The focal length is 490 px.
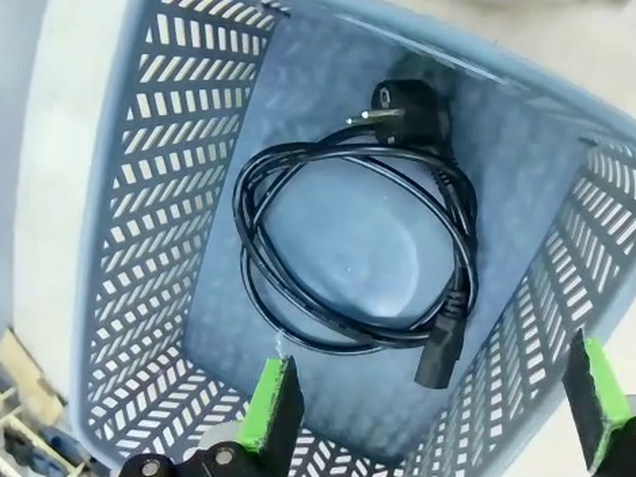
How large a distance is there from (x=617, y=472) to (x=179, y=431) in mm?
310

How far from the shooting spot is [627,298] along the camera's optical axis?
0.15m

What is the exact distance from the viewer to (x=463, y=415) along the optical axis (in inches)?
10.81

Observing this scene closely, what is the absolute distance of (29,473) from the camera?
2.33 metres

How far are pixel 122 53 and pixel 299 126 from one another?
5.22 inches

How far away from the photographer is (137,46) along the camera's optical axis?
7.39 inches

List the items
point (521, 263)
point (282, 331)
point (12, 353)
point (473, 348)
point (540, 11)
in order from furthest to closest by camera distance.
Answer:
point (12, 353)
point (282, 331)
point (473, 348)
point (521, 263)
point (540, 11)

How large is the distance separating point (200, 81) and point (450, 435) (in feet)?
0.82

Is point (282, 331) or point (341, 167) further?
point (282, 331)

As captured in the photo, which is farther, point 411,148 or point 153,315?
point 153,315

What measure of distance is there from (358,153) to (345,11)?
112mm

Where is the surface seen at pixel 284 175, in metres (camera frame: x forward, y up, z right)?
(0.294, 0.038, -0.020)

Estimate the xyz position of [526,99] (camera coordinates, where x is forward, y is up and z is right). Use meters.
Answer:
(0.242, 0.074, 0.113)

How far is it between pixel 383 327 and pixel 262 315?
8.3 cm

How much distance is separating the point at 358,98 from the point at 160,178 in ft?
0.40

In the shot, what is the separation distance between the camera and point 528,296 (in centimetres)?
25.5

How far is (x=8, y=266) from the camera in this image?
1.95 metres

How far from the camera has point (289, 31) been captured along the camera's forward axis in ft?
0.92

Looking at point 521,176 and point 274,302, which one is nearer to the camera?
point 521,176

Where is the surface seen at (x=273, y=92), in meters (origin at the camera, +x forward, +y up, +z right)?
(0.295, 0.090, -0.028)

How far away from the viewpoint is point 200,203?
12.15 inches

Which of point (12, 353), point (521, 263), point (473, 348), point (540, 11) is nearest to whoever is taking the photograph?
point (540, 11)

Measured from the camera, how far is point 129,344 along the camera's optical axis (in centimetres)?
30.8
